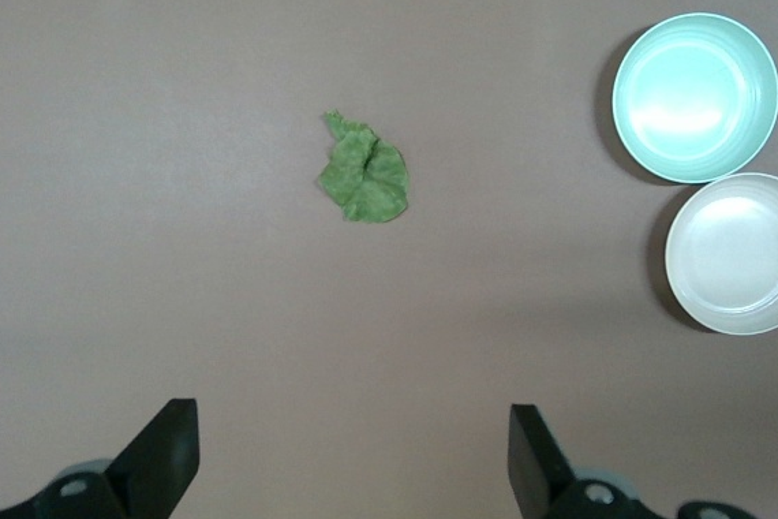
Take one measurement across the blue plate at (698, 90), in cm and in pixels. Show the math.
Real size ≈ 19.8 cm
Edges: (696, 14), (696, 182)
Size in pixels = 182 - 14 = 168 px
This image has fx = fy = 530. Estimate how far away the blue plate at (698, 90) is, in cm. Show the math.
Distance = focal length * real size / size in pixels = 530 * 19.8 / 168 = 62.5 cm
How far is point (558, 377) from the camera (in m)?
0.67
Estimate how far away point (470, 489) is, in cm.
68.1
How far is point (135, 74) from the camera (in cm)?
64.2
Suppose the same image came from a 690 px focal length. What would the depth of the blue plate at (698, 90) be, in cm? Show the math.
Distance = focal length * real size / size in pixels = 690 * 19.8 / 168 = 81.3 cm
